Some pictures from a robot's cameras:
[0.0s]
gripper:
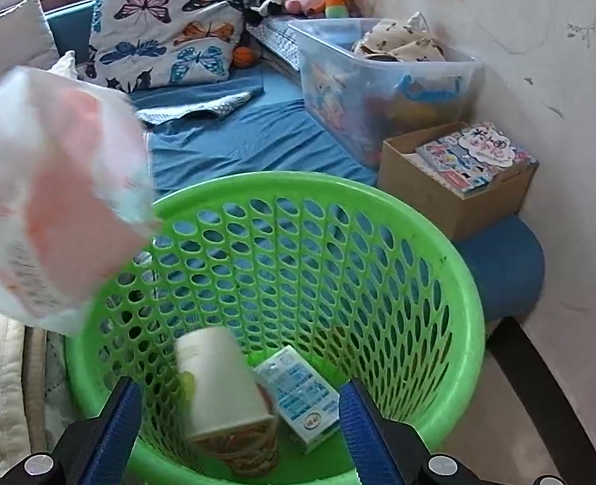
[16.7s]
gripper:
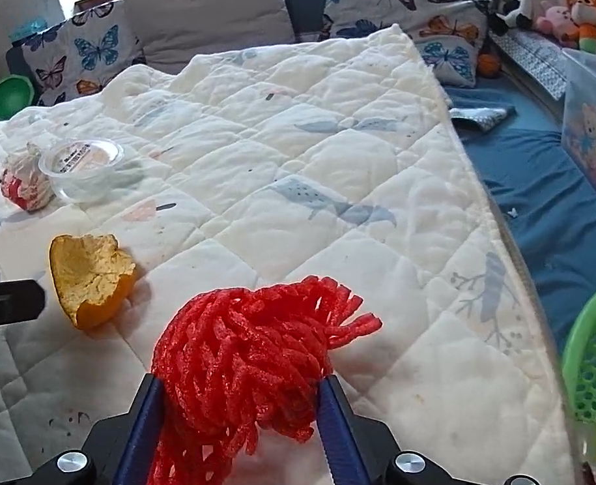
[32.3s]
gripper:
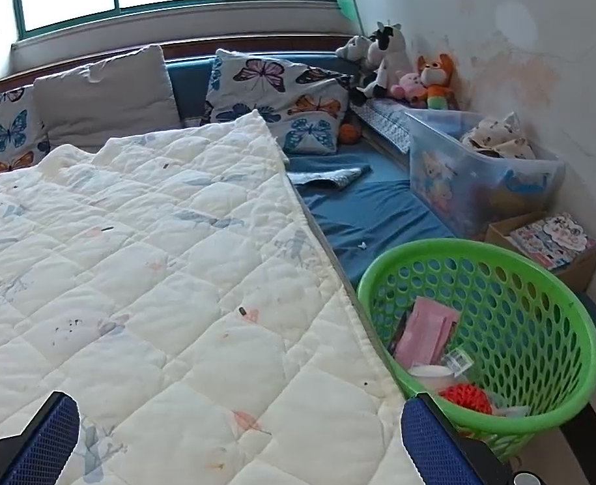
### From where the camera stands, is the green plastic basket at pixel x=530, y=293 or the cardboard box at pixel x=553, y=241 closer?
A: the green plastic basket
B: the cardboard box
A

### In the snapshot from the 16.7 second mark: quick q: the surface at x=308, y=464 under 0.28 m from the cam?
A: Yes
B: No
A

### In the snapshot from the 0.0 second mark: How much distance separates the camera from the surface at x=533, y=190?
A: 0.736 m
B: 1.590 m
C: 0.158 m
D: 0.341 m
A

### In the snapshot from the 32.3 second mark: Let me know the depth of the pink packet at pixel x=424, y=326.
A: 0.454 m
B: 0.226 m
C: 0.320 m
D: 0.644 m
A

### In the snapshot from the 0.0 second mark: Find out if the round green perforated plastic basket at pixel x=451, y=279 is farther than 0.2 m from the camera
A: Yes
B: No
A

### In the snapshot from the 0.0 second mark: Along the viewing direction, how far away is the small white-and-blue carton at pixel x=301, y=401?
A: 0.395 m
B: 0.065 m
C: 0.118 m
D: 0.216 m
A

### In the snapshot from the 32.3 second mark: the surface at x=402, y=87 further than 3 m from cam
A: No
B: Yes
A

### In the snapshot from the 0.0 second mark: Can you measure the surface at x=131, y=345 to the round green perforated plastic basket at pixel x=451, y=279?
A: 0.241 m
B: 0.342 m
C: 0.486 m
A

